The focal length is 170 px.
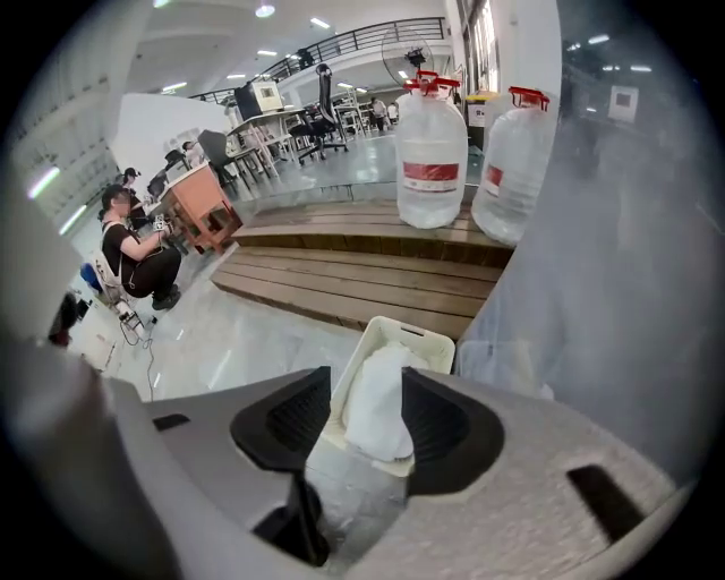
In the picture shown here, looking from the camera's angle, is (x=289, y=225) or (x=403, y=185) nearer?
(x=403, y=185)

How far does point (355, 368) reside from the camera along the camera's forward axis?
1.597 feet

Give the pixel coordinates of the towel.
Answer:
[380,402]

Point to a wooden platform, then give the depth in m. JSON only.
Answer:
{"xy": [351, 283], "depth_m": 0.693}

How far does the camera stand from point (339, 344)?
63.9 cm

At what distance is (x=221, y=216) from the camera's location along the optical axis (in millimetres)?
1423

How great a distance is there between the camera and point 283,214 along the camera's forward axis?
3.508ft

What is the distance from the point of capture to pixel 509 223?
50.4cm

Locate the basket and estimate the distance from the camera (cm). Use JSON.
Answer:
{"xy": [402, 332], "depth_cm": 52.2}

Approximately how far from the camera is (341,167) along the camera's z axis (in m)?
1.329

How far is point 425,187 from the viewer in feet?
1.807

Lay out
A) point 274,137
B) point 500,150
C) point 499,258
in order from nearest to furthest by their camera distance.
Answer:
point 500,150 → point 499,258 → point 274,137

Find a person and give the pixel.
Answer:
[136, 255]

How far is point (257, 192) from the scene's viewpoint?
4.747ft

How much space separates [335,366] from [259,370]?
347 mm

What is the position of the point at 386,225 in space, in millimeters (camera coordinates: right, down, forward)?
(106, -263, 742)

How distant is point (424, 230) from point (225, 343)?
1118 millimetres

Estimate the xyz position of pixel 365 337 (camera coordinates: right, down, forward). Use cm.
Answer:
(0.6, 16.0, 50.2)

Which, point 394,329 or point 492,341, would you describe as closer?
point 492,341

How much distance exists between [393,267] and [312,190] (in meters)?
0.794

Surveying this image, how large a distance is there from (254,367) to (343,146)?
2.614 metres
